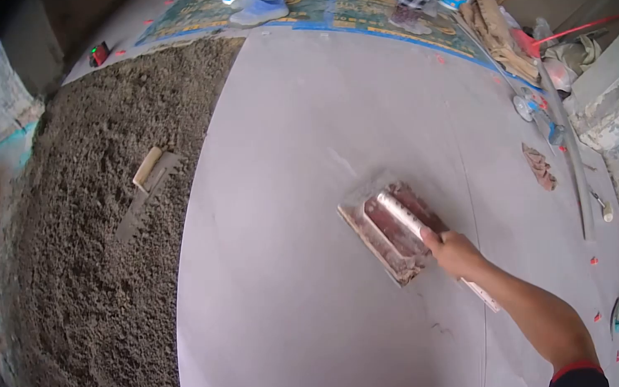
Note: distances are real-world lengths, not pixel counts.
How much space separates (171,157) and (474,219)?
2.800 ft

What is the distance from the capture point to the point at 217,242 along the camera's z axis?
544mm

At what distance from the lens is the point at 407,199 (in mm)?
504

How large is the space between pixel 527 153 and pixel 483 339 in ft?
2.287

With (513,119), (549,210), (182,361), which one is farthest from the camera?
(513,119)

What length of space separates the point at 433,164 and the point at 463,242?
1.140 feet

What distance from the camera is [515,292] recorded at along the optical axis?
27.2 centimetres

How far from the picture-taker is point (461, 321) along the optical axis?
47.1cm

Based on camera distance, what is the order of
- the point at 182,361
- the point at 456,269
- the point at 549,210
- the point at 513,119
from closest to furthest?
the point at 456,269, the point at 182,361, the point at 549,210, the point at 513,119

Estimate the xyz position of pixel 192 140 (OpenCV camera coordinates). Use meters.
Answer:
(-0.335, -0.155, 0.664)

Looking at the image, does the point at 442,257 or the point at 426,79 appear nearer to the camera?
the point at 442,257

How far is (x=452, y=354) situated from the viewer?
0.444 meters

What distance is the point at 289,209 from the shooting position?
0.572 metres

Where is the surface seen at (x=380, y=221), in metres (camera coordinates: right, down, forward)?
(0.140, 0.055, 0.490)

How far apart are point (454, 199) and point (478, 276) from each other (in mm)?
341

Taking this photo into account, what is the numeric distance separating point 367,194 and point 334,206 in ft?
0.263

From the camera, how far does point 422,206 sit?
498 mm

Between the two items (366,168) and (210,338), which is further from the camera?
(366,168)

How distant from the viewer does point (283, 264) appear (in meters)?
0.530

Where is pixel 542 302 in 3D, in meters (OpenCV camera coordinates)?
(0.353, 0.162, 0.240)

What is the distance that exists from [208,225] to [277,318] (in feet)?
0.858

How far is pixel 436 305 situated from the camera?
1.609 feet
